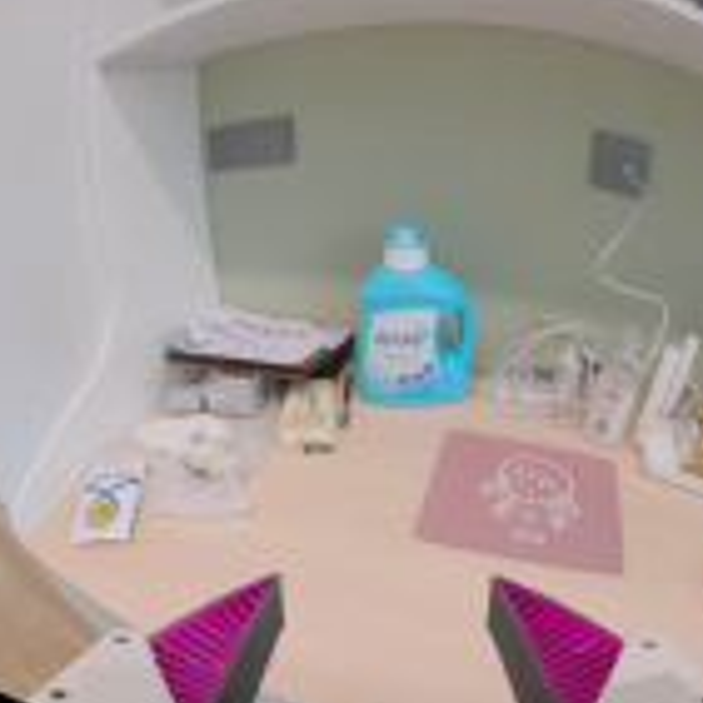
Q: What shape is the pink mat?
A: Rectangular with rounded corners
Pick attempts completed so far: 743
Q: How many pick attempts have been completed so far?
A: 743 pick attempts
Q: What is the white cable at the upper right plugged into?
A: It is plugged into a grey socket on the green wall.
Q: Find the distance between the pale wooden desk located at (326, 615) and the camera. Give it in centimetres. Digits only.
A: 38.0
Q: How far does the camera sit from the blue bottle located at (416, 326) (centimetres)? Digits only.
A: 61.9
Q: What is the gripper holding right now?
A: Nothing, it is empty
